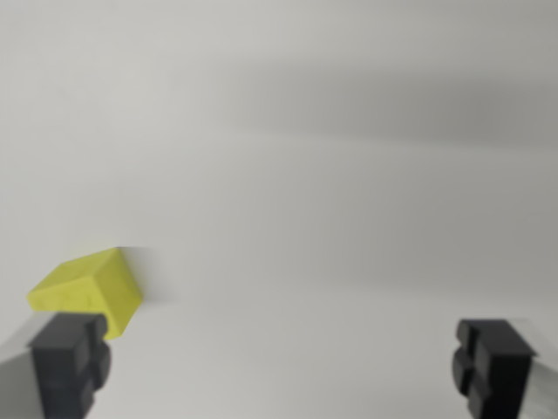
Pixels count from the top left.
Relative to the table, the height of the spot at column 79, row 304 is five centimetres.
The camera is thirty-four centimetres above the table.
